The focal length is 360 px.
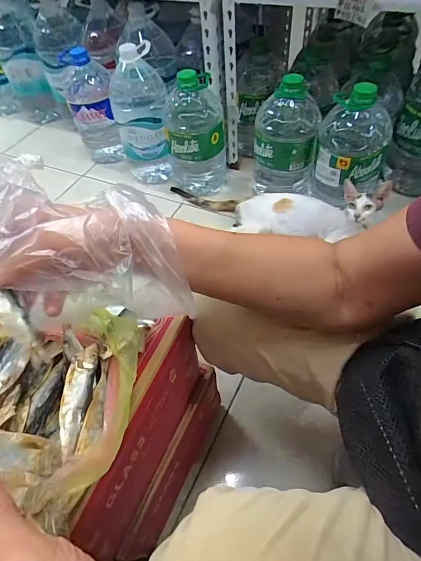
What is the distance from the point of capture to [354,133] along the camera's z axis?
2.952 feet

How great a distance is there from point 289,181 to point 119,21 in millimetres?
786

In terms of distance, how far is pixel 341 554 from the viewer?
26.4 cm

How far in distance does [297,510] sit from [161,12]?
126.7 cm

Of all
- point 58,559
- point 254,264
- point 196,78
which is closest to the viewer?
point 58,559

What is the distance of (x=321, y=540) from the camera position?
0.27 metres

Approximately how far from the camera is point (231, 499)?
29.9 centimetres

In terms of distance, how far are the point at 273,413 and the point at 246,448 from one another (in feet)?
0.28

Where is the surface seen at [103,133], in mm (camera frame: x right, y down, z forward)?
(-360, -492, 1208)

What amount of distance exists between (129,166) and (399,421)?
3.983ft

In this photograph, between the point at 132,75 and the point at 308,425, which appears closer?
the point at 308,425

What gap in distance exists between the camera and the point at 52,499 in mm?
201

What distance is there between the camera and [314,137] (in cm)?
89.1

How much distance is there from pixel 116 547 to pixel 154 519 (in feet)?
0.36

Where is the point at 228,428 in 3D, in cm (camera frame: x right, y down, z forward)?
(3.5, 28.5, 69.3)

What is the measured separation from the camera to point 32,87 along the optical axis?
54.29 inches

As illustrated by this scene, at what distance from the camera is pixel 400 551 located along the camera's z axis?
29.3cm

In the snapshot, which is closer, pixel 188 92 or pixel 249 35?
pixel 188 92

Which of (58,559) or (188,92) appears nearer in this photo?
(58,559)

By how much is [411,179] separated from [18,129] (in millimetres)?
1532

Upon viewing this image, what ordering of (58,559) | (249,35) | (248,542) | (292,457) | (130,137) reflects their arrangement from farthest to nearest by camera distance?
(249,35)
(130,137)
(292,457)
(248,542)
(58,559)

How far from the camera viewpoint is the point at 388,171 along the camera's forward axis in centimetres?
96.7

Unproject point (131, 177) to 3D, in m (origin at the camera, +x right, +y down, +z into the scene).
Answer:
(-0.263, -0.345, 1.203)
